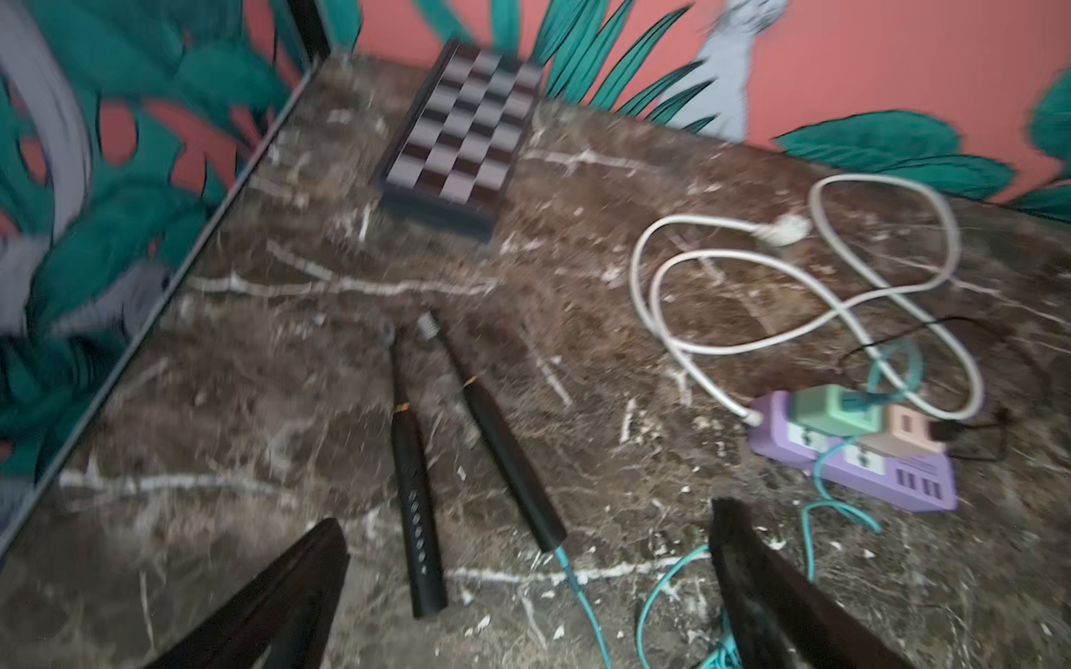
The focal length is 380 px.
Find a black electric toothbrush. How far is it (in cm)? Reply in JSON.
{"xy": [537, 509], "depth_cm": 28.1}
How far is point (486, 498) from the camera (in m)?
0.300
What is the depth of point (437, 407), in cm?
32.5
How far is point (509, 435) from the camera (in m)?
0.303
